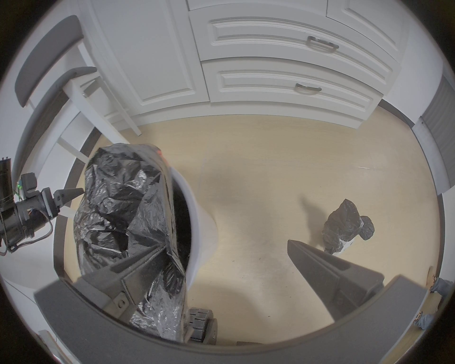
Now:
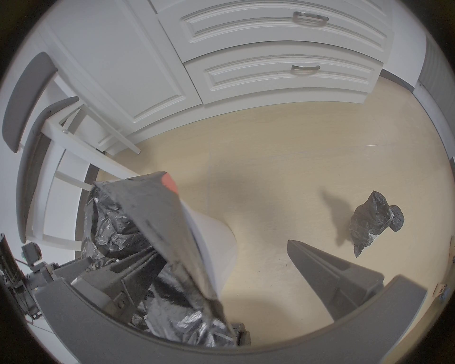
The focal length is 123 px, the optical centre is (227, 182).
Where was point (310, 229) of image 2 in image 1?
[286, 230]
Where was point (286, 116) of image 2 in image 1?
[282, 127]
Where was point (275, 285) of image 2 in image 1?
[247, 277]
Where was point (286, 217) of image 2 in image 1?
[265, 214]
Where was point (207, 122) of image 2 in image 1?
[210, 119]
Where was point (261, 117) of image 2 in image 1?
[260, 124]
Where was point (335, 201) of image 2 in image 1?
[312, 208]
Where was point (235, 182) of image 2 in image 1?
[225, 176]
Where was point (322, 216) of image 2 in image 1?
[298, 219]
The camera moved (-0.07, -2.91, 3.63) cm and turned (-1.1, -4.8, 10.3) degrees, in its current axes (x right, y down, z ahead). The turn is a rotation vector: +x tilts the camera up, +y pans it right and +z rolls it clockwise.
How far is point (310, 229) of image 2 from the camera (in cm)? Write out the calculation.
In image 1: (286, 230)
Lens distortion: too large to triangulate
Depth by eye: about 28.1 cm
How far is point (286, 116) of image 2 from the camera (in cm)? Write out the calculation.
In image 1: (282, 127)
Lens distortion: too large to triangulate
Depth by eye: about 42.4 cm
